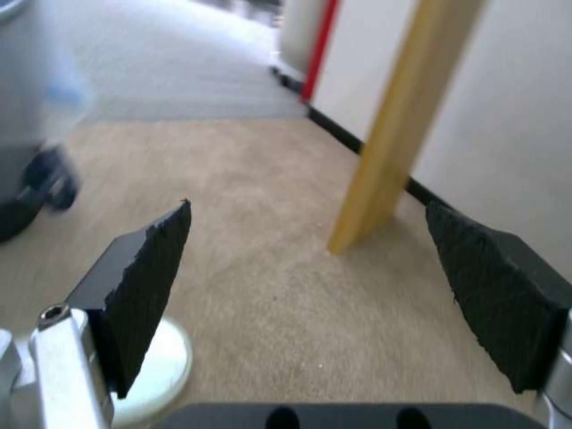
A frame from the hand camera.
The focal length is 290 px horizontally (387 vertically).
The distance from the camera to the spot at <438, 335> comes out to 25 in.
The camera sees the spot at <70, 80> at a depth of 15 in.
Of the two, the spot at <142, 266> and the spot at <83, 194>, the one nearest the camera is the spot at <142, 266>.
